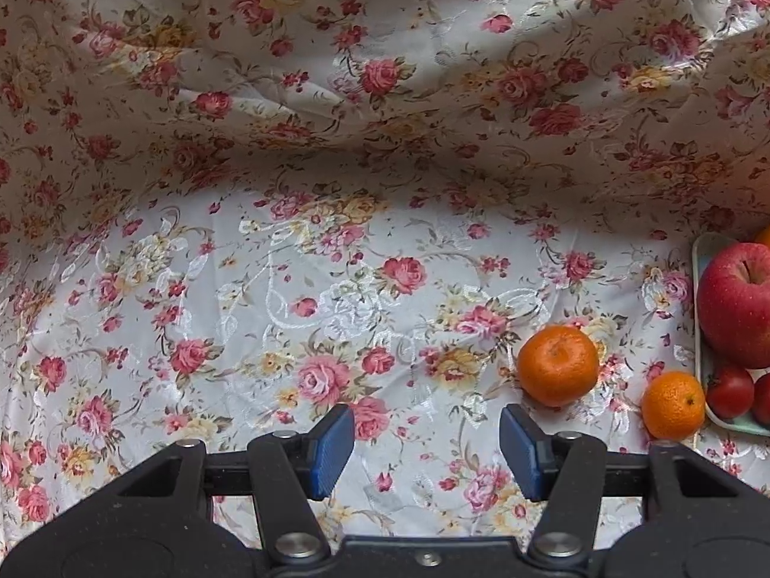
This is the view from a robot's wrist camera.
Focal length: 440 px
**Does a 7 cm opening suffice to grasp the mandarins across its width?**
Yes.

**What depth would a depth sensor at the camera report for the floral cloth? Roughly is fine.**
23 cm.

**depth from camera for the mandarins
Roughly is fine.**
21 cm.

